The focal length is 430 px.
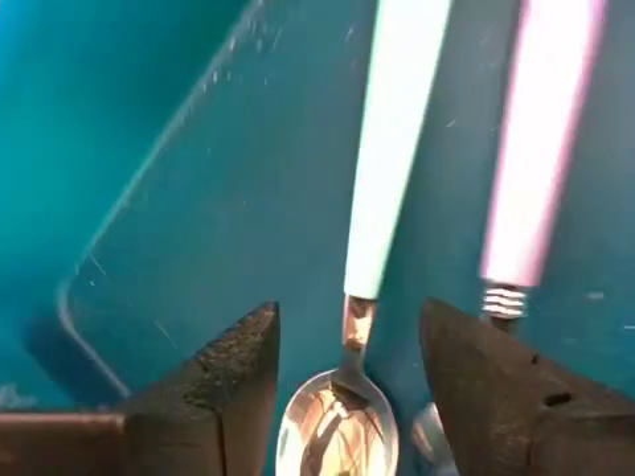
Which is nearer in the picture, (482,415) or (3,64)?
(482,415)

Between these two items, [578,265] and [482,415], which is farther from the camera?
[578,265]

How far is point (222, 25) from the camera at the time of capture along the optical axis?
0.134 m

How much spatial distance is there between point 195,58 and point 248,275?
73 mm

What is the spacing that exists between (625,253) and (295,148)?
99 millimetres

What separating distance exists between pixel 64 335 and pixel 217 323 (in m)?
0.067

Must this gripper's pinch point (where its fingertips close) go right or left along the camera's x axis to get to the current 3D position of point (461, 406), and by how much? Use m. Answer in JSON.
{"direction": "right", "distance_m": 0.019}

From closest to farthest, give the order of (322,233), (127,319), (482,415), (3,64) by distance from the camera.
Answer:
(482,415), (3,64), (322,233), (127,319)

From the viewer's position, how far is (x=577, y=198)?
0.117 meters

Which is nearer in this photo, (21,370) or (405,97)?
(405,97)

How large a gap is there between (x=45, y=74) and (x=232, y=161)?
0.192ft

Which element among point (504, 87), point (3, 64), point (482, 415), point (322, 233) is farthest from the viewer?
point (322, 233)

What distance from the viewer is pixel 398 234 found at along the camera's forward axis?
0.132m

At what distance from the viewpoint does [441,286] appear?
13.1 centimetres

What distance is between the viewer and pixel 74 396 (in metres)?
0.160

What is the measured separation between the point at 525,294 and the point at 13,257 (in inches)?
6.36

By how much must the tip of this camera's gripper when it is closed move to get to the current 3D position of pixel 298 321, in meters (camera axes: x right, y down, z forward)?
(-0.015, 0.009, 0.037)

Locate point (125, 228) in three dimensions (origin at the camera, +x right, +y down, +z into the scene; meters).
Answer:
(-0.074, -0.004, 0.162)

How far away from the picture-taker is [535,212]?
4.54 inches

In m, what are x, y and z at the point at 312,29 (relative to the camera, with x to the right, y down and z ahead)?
(-0.001, -0.064, 0.132)

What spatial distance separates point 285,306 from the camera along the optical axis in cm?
14.7

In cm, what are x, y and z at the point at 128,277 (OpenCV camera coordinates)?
(-7.3, 1.5, 16.5)

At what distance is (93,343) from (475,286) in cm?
14.8

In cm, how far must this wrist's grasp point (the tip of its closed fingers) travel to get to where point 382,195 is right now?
3.8

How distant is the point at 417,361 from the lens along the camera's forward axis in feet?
0.442

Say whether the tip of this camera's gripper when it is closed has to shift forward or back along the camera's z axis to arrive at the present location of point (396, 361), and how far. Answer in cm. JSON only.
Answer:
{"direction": "forward", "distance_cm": 2.7}

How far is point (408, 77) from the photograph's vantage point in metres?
0.122
